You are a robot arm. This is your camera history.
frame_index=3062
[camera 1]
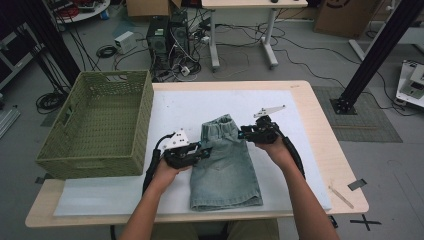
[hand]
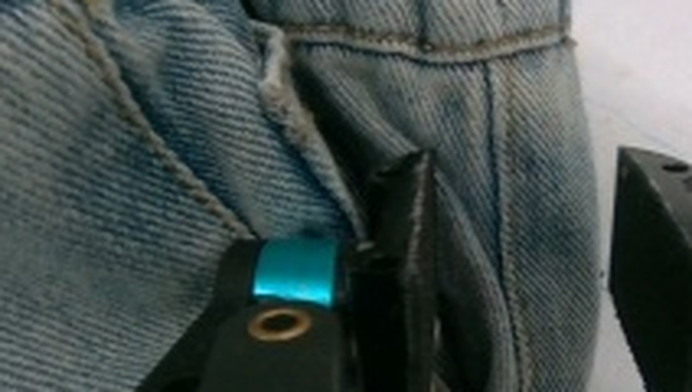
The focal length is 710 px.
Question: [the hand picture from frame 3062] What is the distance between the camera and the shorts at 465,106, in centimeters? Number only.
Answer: 10

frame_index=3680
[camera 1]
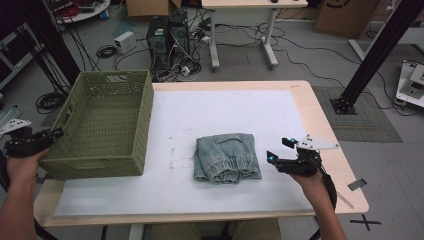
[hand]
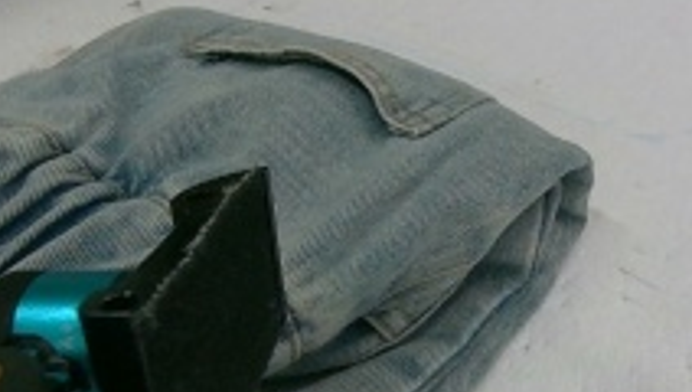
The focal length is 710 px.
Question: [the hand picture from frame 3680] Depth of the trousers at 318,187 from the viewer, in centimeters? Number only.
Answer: 19

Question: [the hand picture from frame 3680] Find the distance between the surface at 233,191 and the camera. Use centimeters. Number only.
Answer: 10

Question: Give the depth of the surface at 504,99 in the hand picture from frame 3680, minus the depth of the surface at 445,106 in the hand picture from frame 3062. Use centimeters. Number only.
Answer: 19

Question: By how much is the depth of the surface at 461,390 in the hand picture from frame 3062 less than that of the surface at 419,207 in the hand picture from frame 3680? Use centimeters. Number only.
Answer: 7

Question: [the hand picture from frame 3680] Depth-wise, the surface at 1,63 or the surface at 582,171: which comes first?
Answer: surface at 582,171

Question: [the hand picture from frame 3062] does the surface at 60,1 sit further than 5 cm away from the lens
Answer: Yes.

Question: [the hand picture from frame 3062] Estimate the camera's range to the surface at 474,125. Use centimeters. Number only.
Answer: 10

